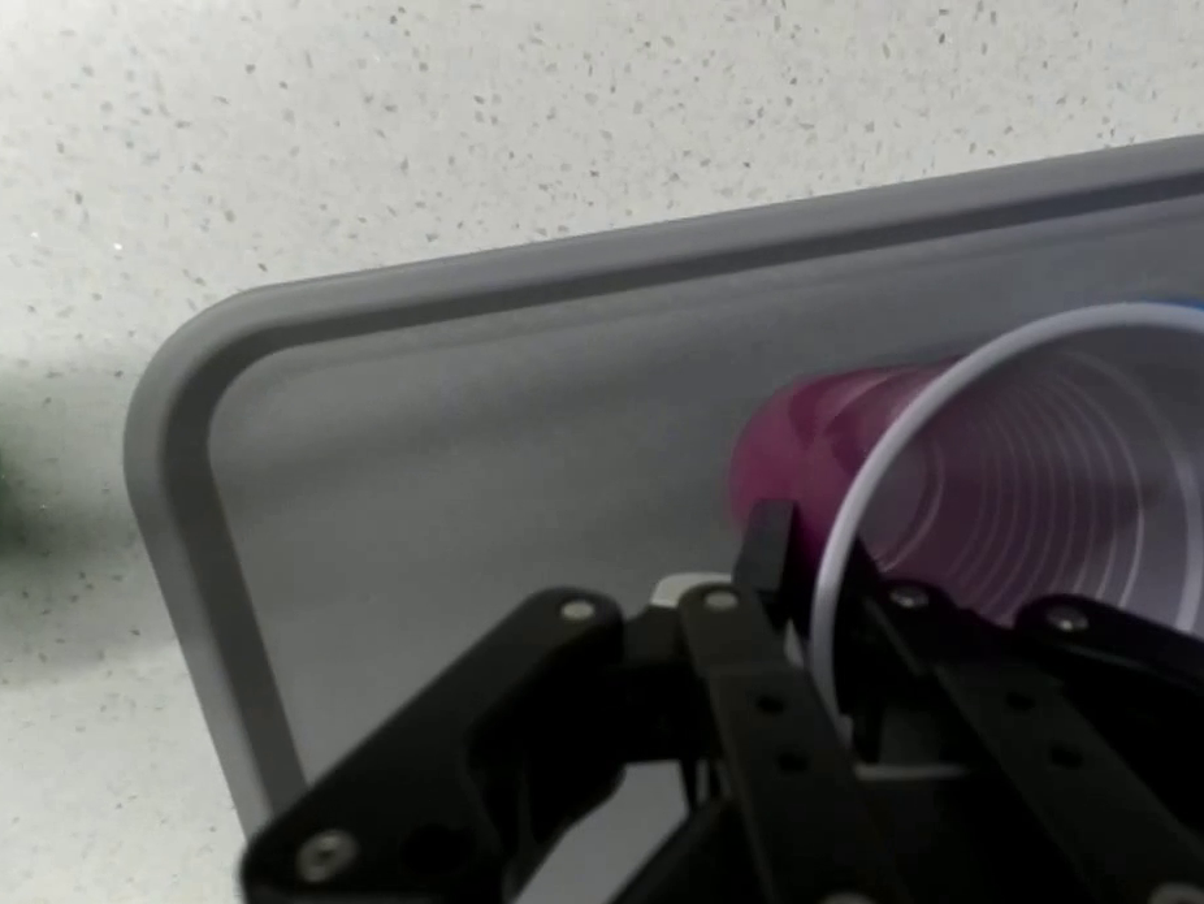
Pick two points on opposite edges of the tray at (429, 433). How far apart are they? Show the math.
Actual size: about 34.9 cm
Opposite edges: (166, 597), (1177, 139)
Size in the image = sqrt((1177 - 166)^2 + (597 - 139)^2) = 1110 px
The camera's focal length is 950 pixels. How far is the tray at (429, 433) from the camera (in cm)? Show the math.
Distance = focal length * actual size / size in the image = 950 * 34.9 / 1110 = 29.9 cm
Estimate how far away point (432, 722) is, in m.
0.101
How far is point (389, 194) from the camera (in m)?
0.285
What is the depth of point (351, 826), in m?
0.086
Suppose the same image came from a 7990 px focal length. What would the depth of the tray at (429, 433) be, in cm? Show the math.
Distance = focal length * actual size / size in the image = 7990 * 34.9 / 1110 = 251.2 cm
